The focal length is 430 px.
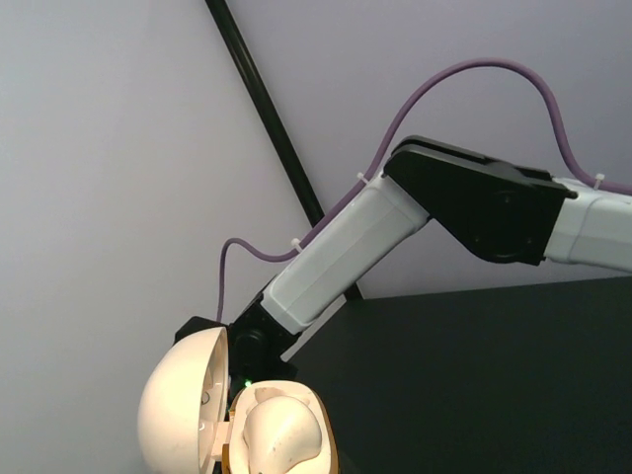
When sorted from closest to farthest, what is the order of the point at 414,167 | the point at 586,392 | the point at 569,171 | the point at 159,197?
the point at 414,167 < the point at 586,392 < the point at 569,171 < the point at 159,197

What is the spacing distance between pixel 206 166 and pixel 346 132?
28.5 centimetres

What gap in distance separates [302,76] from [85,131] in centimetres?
43.4

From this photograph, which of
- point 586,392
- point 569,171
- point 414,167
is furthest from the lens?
point 569,171

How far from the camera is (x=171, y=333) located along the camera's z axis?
0.710m

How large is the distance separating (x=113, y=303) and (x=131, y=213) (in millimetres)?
151

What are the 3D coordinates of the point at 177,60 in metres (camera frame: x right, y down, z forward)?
(-0.269, -0.342, 0.812)

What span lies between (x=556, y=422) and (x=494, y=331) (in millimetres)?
202

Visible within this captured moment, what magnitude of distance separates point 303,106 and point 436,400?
0.616 meters

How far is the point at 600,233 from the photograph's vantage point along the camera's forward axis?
1.037 feet

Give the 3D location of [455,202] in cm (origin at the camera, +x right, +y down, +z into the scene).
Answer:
(10.0, -2.5, 32.0)

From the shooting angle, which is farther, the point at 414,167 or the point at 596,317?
the point at 596,317

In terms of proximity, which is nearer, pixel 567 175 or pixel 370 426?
pixel 370 426

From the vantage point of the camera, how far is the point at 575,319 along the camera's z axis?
614mm

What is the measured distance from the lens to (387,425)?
1.873 feet

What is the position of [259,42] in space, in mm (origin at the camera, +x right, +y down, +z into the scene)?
(-121, -410, 902)

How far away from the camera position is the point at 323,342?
0.873 meters

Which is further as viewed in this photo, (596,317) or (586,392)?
(596,317)

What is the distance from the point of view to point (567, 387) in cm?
50.8

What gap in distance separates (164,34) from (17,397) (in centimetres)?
66.9

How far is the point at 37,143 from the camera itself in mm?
601

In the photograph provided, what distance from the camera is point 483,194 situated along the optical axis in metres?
0.313

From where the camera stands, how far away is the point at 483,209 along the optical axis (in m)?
0.317
